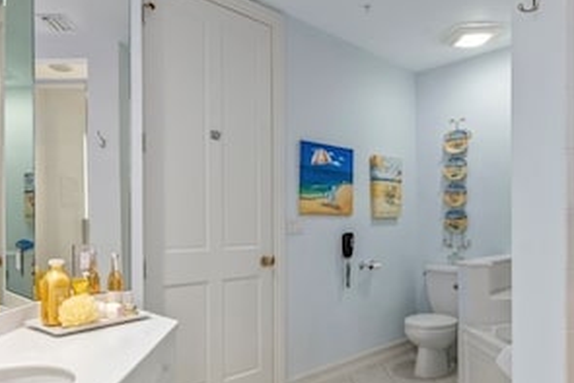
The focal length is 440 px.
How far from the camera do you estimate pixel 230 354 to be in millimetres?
2586

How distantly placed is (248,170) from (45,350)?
5.51 ft

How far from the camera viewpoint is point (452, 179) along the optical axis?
12.8 ft

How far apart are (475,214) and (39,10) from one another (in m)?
3.37

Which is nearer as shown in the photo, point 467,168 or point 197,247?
point 197,247

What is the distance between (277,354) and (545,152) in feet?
6.91

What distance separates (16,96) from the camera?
158 cm

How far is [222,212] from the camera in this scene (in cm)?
261

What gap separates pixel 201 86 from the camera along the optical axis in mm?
2547

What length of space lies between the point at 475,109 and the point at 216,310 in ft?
8.92

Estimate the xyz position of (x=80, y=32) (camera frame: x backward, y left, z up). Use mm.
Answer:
(-1875, 880, 665)

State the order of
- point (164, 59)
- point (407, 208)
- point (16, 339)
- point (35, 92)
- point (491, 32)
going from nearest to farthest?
point (16, 339)
point (35, 92)
point (164, 59)
point (491, 32)
point (407, 208)

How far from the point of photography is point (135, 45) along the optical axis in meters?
2.13

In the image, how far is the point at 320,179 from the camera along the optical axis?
326 centimetres

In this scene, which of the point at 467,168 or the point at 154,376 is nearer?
the point at 154,376

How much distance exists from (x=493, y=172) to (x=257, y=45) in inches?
85.6

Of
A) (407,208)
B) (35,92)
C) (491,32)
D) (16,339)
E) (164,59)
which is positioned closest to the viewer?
(16,339)

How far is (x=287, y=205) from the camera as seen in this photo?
9.81 feet

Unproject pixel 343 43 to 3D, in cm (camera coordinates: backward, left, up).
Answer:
(-357, -42, 113)

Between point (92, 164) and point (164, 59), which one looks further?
point (164, 59)

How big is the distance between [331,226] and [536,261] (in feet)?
6.93

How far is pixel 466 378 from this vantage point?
276 centimetres

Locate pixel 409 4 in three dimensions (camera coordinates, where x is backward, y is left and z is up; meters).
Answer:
(-3.01, -0.78, 1.19)
